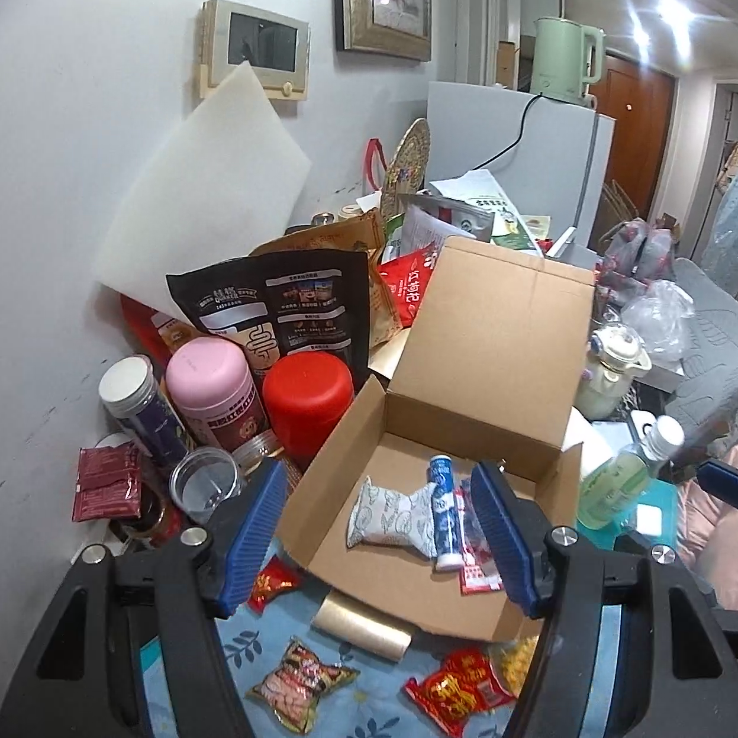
Q1. From the camera's view, which of the two is not the leftmost: the green bottle at [619, 477] or the pink jar at [214, 395]?
A1. the green bottle

Q2. To touch the white patterned packet at [389, 515] and then the pink jar at [214, 395], should the gripper travel to the left or right?
A2. left

Q3. If you traced a finger across the picture starting from its left side, would it hit the white patterned packet at [389, 515] after the green bottle at [619, 477]?
A3. no

Q4. With a gradient filter shading the lower part of the frame, which of the white patterned packet at [389, 515] or the red jar at [309, 400] receives heavier shading?
A4. the white patterned packet

